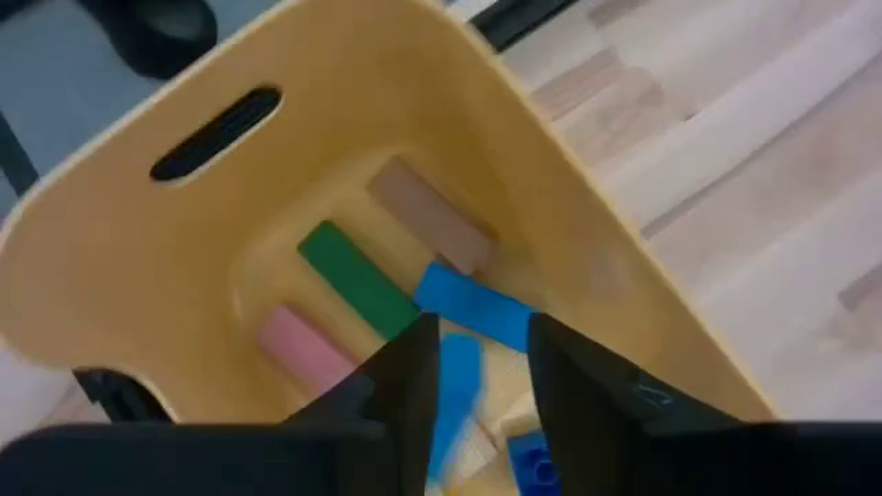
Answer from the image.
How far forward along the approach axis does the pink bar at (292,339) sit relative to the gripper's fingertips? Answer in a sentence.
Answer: Along where the gripper points, the separation between its tips and the pink bar at (292,339) is 12.2 cm.
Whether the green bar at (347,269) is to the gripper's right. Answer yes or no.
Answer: No
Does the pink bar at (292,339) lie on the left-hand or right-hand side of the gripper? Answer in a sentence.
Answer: To grasp the pink bar at (292,339), the jaws have to slide left.
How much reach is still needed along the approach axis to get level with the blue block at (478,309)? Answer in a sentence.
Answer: Counting only the direction the gripper points, the blue block at (478,309) is ahead of the jaw tips by 12.0 cm.
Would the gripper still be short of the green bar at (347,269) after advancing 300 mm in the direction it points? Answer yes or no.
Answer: No
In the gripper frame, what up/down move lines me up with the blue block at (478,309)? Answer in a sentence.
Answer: In the gripper's own frame, the vertical correction needed to align with the blue block at (478,309) is 5.6 cm down.
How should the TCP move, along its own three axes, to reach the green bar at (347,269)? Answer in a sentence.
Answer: The fingertips will meet the green bar at (347,269) after a gripper-frame move of 6.5 cm left, 3.9 cm down and 13.5 cm forward.
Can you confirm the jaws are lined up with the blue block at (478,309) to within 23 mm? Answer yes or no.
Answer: No
